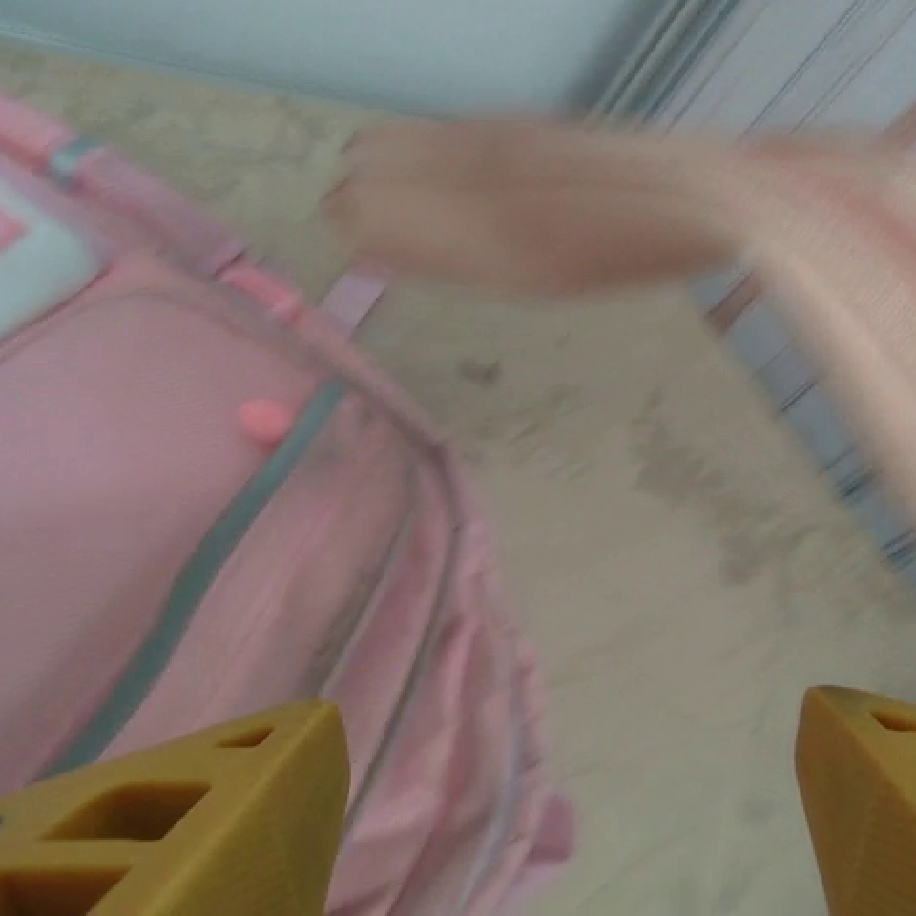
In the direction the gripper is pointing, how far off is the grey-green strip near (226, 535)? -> Roughly 13.0 centimeters.
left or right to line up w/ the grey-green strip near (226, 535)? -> Looks like left.
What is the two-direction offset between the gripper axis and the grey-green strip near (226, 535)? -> It's 10.8 centimeters to the left and 5.5 centimeters down in the gripper's frame.
